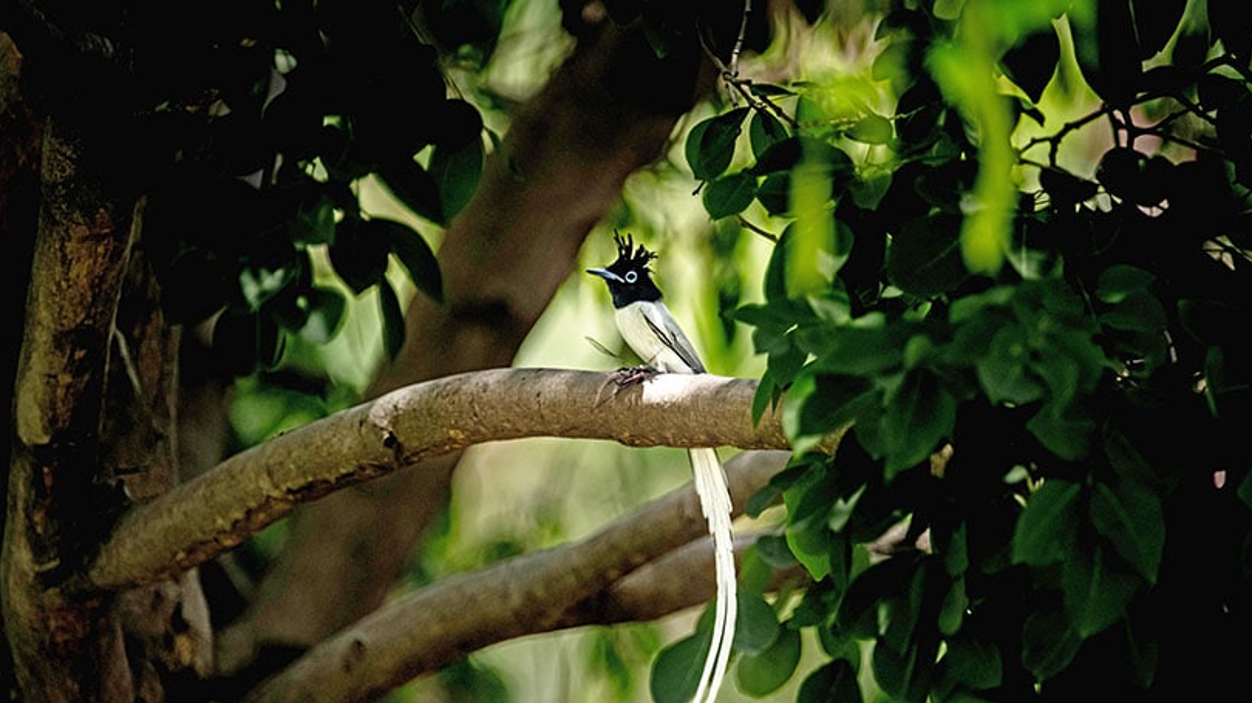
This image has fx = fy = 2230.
Would the tree branch @ (408,444) make it through a 0.07 ft-wide passage? Write 1 for yes and 0 for no.
Answer:
0
How far away does the bird @ (707,478) sit from the point where this was shot? [feet]
Answer:
About 5.5 ft.
From the tree branch @ (408,444), how far is the bird @ (707,478)? [feet]
Answer:
About 0.8 ft.
